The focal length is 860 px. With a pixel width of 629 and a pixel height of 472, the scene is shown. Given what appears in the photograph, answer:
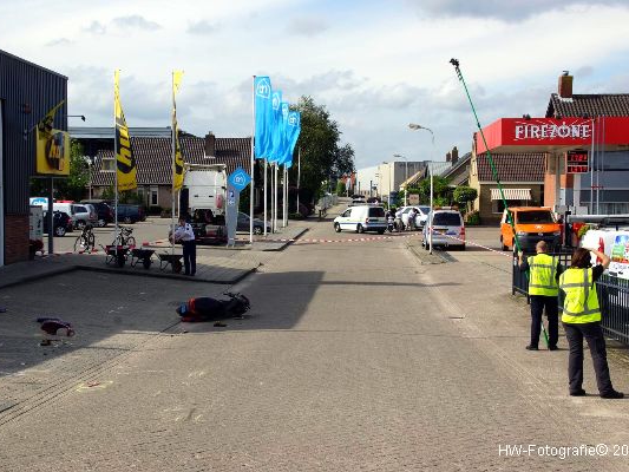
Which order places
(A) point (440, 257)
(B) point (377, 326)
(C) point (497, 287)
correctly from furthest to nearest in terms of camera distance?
(A) point (440, 257)
(C) point (497, 287)
(B) point (377, 326)

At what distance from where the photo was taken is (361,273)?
2682cm

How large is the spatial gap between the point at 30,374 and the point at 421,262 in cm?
2236

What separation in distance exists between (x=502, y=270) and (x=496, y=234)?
26.7 metres

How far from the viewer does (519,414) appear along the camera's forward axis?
8.46 meters

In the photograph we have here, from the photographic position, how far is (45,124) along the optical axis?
2548cm

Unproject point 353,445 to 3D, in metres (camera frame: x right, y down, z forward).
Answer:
(0.33, 1.76, 7.23)

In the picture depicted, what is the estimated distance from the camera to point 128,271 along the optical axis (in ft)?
77.4

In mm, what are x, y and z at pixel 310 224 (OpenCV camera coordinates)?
(-289, -910, 70002)

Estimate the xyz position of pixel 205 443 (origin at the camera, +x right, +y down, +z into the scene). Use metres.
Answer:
(-0.92, 1.76, 7.33)

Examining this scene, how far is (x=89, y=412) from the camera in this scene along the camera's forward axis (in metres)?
8.62

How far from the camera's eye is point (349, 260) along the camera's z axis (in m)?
32.4

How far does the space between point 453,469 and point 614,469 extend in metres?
1.24

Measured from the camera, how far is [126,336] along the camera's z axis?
14.2m

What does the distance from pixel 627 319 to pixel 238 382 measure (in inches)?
216

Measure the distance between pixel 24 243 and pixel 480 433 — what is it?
19859 millimetres

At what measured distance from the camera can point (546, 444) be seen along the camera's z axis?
732 centimetres

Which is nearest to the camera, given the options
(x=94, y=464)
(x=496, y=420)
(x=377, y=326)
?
(x=94, y=464)

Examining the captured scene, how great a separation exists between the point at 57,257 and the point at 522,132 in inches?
814

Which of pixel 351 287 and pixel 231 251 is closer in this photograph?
pixel 351 287

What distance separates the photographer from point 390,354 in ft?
39.6

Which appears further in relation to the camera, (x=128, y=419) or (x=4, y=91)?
(x=4, y=91)

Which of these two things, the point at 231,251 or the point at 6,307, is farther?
the point at 231,251
